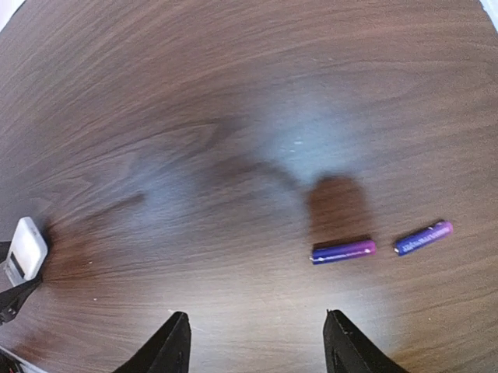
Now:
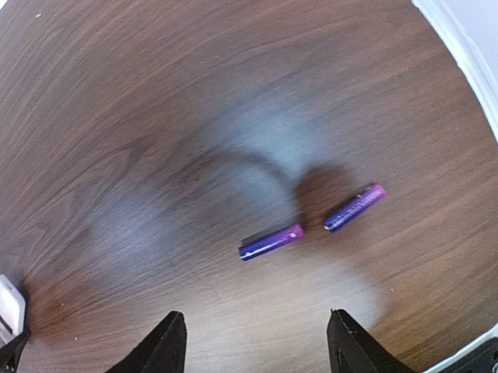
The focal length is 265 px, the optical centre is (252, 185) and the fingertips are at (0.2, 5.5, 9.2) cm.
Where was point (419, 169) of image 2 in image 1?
[482, 216]
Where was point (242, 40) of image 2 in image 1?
[357, 50]
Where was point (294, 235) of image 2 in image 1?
[368, 251]
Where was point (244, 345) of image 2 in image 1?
[281, 343]
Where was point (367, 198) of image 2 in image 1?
[438, 232]
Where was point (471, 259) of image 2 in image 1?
out of view
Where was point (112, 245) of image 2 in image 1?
[170, 217]
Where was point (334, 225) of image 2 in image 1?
[404, 250]
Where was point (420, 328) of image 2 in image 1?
[440, 359]
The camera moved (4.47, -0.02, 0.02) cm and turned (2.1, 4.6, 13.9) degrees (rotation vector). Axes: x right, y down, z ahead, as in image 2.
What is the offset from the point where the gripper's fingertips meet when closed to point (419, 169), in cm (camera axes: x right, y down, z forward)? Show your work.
Match in image 1: (482, 216)
Lens distortion: too large to triangulate
Estimated depth ≈ 15.3 cm
Right of the camera ≈ 11.2 cm
Down from the camera ≈ -1.1 cm
Offset = (right, down, depth) - fingertips = (11.2, -1.1, 15.3) - (0.2, 5.5, 9.2) = (11.0, -6.6, 6.1) cm
Would closing now pinch that exact spot? no
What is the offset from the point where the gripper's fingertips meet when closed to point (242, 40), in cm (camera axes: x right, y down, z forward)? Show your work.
Match in image 1: (357, 50)
Lens distortion: too large to triangulate
Estimated depth ≈ 17.0 cm
Right of the camera ≈ -0.7 cm
Down from the camera ≈ -10.4 cm
Offset = (right, down, depth) - fingertips = (-0.7, -10.4, 17.0) - (0.2, 5.5, 9.2) = (-0.9, -15.9, 7.8) cm
Would closing now pinch that exact spot? no
